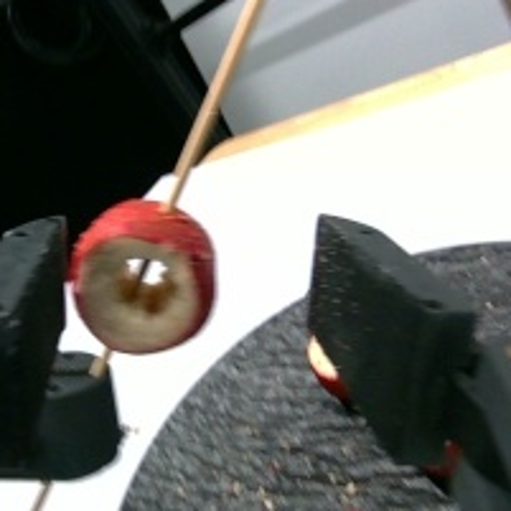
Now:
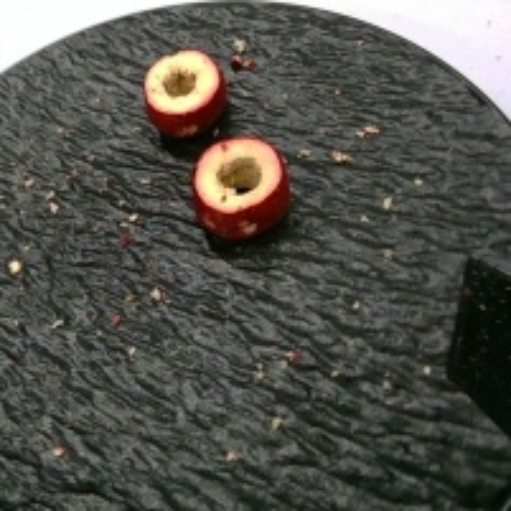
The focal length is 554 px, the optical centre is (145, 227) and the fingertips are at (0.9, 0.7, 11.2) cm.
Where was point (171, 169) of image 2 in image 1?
[365, 428]
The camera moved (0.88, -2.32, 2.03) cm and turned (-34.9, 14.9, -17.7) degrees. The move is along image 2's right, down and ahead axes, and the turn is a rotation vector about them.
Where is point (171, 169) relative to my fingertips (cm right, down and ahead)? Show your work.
Same point in image 1: (365, 428)
Lens distortion: small
Corrected for the turn = (365, 428) rotated by (34.9, -14.9, 17.7) degrees = (189, 112)
Disparity in y = 112 - 169 = -57 px
Pixels from centre = 112 - 227 = -115 px
Depth = (focal length * move down - pixels from centre * move ahead) / disparity = (554 * (-2.32) - (-115) * 2.03) / (-57) = (-1285.28 - (-233.45)) / (-57) = -1051.83 / (-57) = 18.5 cm
Right of the camera = (x - centre x) * depth / focal length = (171 - 145) * 18.5 / 554 = 0.9 cm
Down from the camera = (y - centre y) * depth / focal length = (169 - 227) * 18.5 / 554 = -1.9 cm
Offset = (right, down, depth) - fingertips = (0.9, -1.9, 18.5) - (0.9, 0.7, 11.2) = (0.0, -2.6, 7.3) cm
Between the fingers? no
